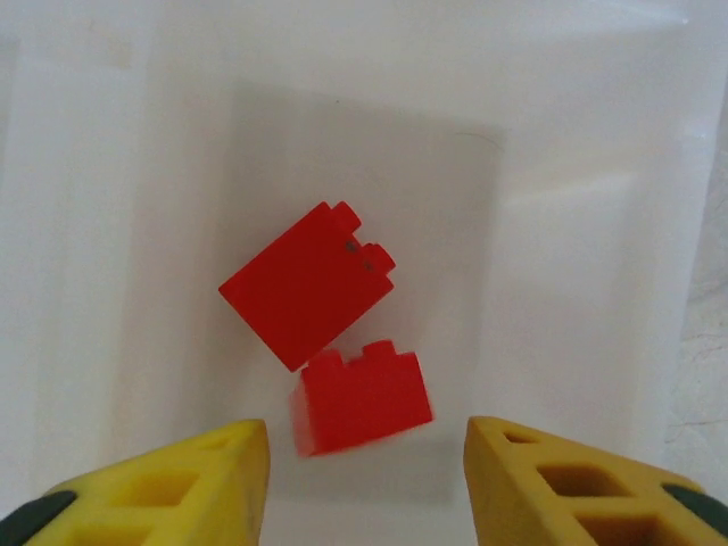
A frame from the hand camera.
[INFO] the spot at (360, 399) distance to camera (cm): 12
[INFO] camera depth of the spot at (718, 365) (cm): 18
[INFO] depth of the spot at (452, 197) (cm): 16
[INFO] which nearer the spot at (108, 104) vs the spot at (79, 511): spot at (79, 511)
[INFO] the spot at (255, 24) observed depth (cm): 15
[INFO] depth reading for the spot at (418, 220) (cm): 16
